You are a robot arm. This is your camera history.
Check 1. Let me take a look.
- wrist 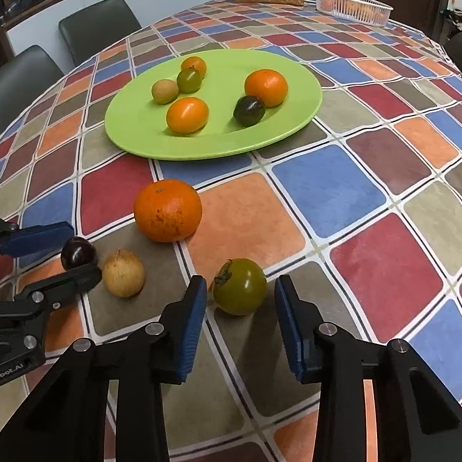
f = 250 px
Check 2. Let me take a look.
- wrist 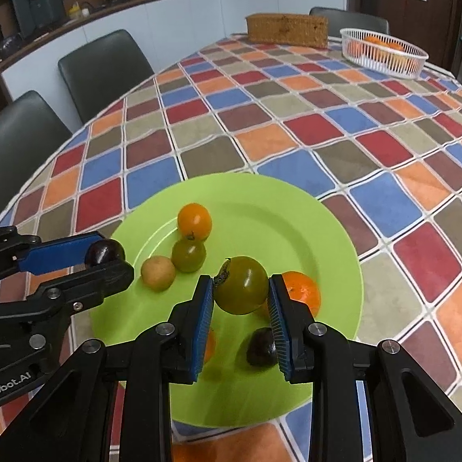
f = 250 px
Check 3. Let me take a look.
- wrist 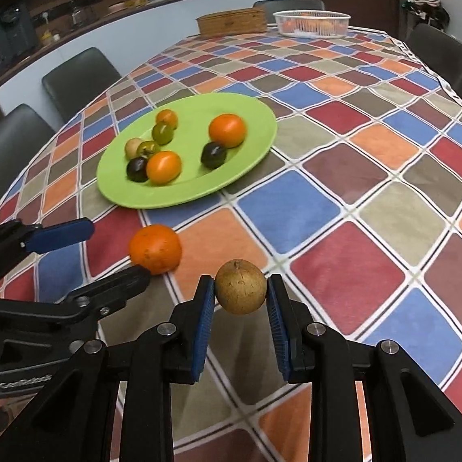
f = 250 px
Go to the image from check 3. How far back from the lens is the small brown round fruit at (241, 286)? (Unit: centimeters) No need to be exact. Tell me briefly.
Roughly 11 cm from the viewpoint.
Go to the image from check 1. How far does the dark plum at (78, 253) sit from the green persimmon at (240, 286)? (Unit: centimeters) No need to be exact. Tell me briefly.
Straight line: 10 cm.
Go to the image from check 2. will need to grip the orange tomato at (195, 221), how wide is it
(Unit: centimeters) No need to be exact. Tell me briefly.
Looks like 3 cm.
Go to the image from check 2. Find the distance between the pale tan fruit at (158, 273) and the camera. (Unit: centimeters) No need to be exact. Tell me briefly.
18 cm or so.
